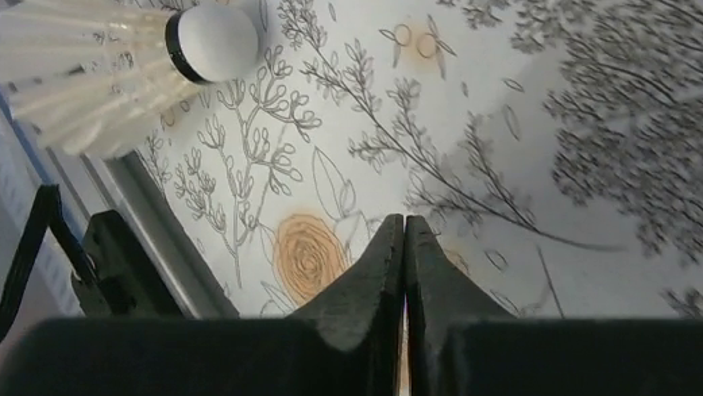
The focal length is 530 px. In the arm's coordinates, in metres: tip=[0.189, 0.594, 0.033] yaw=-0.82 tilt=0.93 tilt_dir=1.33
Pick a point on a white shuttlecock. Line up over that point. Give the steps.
White shuttlecock: pixel (96, 65)
Where the gripper would land: (428, 222)
Gap right in the image ~ -0.105 m
Gap up in the image ~ 0.049 m
Image right, in the arm's axes = (cos(yaw), sin(yaw)) = (cos(-0.82), sin(-0.82)) = (0.682, -0.731)
Image up, in the arm's axes = (-sin(yaw), cos(yaw)) = (0.731, 0.682)
Move = gap right * image right + gap up * image up = -0.105 * (0.682, -0.731) + 0.049 * (0.731, 0.682) = (-0.036, 0.110) m
Goal = tip + move = (0.189, 0.594) + (-0.036, 0.110) = (0.153, 0.704) m
Distance to move = sqrt((-0.036)**2 + 0.110**2) = 0.116 m
Lined up to begin with (within 0.02 m)? 0.116 >= 0.02, so no
